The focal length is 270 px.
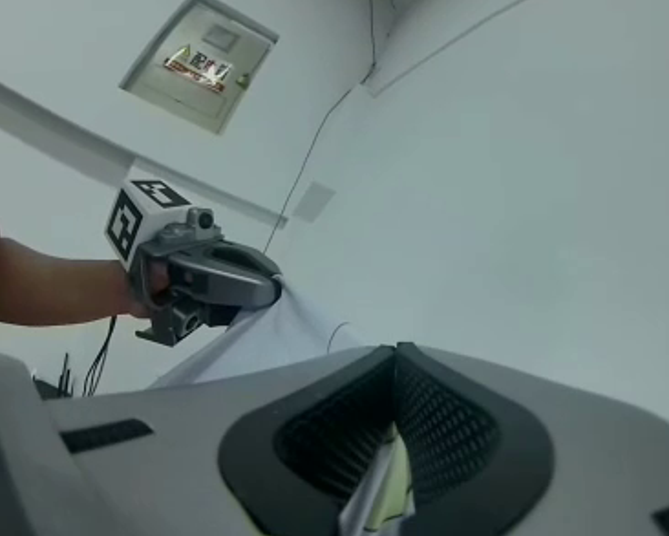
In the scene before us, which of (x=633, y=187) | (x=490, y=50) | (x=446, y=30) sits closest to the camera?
(x=633, y=187)

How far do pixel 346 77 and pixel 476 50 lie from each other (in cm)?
79.5

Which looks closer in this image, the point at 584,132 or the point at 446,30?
the point at 584,132

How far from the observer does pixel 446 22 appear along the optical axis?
0.699 m

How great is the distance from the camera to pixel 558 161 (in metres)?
0.308

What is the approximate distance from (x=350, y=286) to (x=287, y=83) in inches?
37.85

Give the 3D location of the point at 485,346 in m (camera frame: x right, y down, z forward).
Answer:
(0.216, 0.125, 0.371)

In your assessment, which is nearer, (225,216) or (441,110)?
(441,110)

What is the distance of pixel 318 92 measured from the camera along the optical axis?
1141mm

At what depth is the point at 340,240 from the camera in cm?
89.4

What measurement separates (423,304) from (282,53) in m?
1.243

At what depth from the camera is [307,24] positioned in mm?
1060

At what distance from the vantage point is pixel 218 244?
0.302 metres

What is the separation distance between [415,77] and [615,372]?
98.2cm

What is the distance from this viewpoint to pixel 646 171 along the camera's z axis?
189 mm

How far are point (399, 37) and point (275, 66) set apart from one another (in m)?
0.632

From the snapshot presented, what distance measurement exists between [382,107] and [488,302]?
0.880 meters

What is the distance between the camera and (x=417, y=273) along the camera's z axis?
0.543 meters

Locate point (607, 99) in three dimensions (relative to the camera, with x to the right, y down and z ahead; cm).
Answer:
(39.9, -23.9, 23.1)

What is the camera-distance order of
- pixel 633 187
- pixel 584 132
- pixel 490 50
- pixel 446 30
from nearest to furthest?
pixel 633 187 < pixel 584 132 < pixel 490 50 < pixel 446 30

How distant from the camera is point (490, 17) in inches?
19.81

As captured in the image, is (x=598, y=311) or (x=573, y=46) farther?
(x=573, y=46)

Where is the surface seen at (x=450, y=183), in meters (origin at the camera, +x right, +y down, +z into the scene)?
(0.238, -0.172, 0.518)
